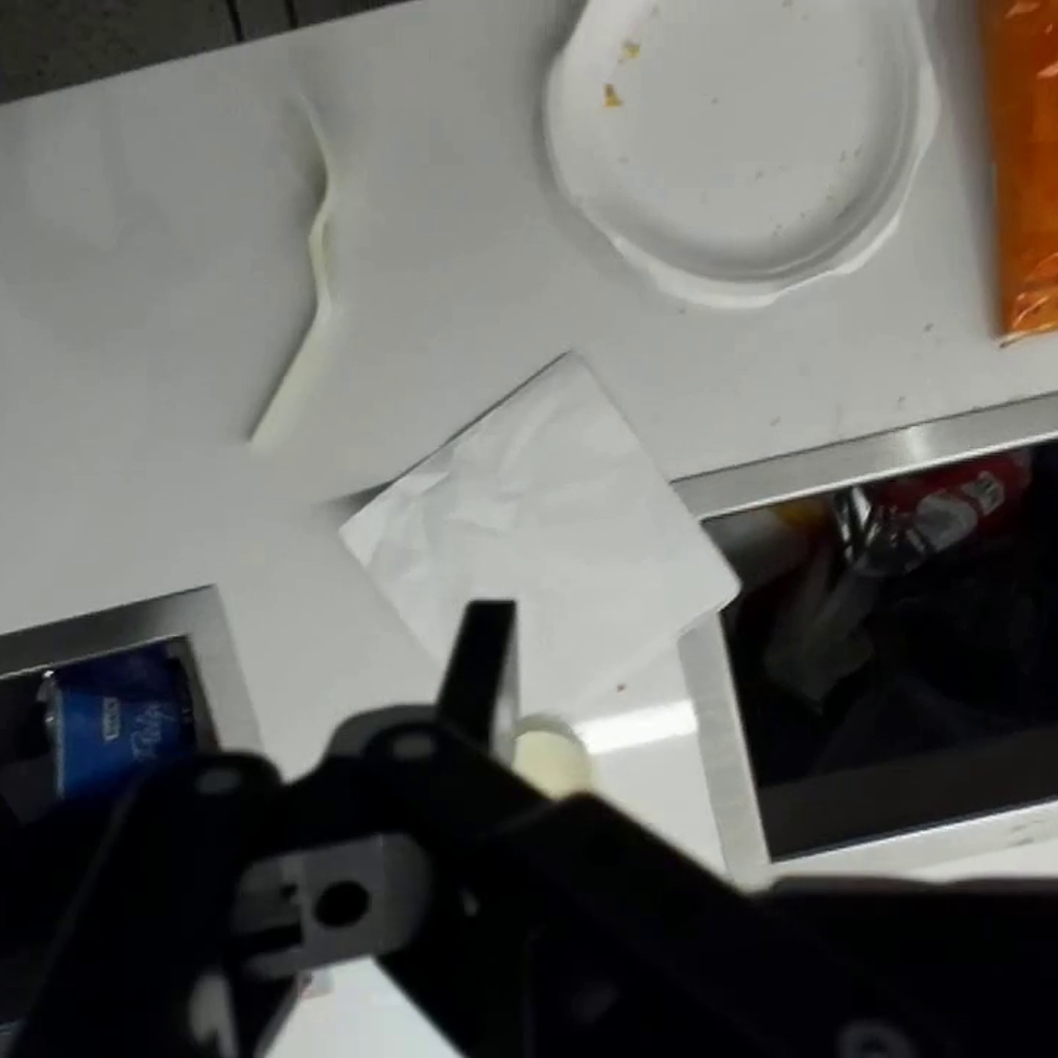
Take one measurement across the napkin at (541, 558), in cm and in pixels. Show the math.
Physical span: about 13.1 cm
Endpoints: (453, 440), (641, 694)
Span in pixels = sqrt((641 - 453)^2 + (694 - 440)^2) = 316 px
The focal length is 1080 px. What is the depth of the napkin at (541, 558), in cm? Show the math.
Distance = focal length * physical span / span in pixels = 1080 * 13.1 / 316 = 44.8 cm
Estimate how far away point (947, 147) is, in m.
0.419
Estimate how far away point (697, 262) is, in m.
0.419
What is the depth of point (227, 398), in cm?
43.3
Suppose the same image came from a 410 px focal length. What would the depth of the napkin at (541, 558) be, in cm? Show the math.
Distance = focal length * physical span / span in pixels = 410 * 13.1 / 316 = 17.0 cm
